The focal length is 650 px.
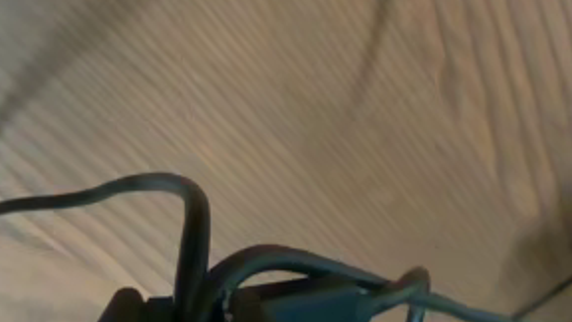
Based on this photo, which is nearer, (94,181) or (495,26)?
(94,181)

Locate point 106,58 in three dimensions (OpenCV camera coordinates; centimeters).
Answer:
(-6.9, -3.9, 23.9)

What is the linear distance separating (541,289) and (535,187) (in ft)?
0.371

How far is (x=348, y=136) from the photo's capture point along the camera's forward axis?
12.80 inches

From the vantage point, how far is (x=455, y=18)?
314mm

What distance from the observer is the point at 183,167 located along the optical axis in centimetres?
28.8

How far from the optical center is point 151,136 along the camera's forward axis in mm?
270

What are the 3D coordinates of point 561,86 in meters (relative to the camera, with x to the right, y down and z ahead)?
(0.150, -0.042, 0.381)

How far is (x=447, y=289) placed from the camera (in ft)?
1.464

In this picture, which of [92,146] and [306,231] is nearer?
[92,146]

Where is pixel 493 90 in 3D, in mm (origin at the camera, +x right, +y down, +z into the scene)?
(107, -38, 356)

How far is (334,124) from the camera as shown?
31.6 centimetres

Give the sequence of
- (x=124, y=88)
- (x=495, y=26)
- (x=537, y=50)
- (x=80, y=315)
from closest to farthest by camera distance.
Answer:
(x=124, y=88) < (x=80, y=315) < (x=495, y=26) < (x=537, y=50)

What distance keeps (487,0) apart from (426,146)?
0.081 metres

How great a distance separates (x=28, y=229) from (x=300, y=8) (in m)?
0.149

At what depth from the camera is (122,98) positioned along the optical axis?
25.2cm

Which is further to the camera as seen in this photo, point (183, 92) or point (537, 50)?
point (537, 50)

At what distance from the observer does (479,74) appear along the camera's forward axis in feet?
1.129

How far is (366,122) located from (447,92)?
0.048 m

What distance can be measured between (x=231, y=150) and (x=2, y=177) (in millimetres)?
101

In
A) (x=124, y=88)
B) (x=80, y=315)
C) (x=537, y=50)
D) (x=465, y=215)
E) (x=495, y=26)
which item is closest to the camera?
(x=124, y=88)

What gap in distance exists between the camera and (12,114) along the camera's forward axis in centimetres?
23.4

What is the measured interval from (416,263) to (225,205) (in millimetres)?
151
